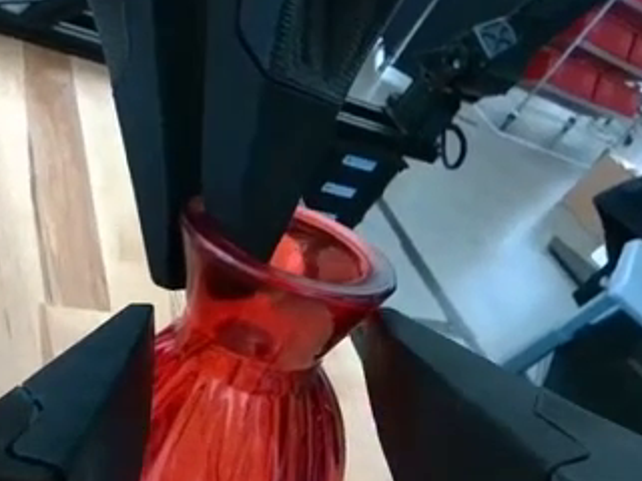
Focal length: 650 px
Prompt: What's the camera depth reading for pixel (227,405)?
Response: Around 10.6 centimetres.

Prompt: camera to pixel (410,371) distance pls
Response: I'd estimate 9.1 centimetres.

Prompt: Tell me how far into the scene pixel (127,29) sits, measured from the camera.
Response: Somewhere near 10.5 centimetres.

Prompt: Depth estimate for pixel (293,377), please.
Response: Close to 10.9 centimetres.

Prompt: farther from camera: pixel (630,439) or pixel (295,75)?
Response: Pixel (295,75), it's more distant.

Prompt: So how far away from us is pixel (610,137) in this picture?
Response: 505.3 centimetres or so.

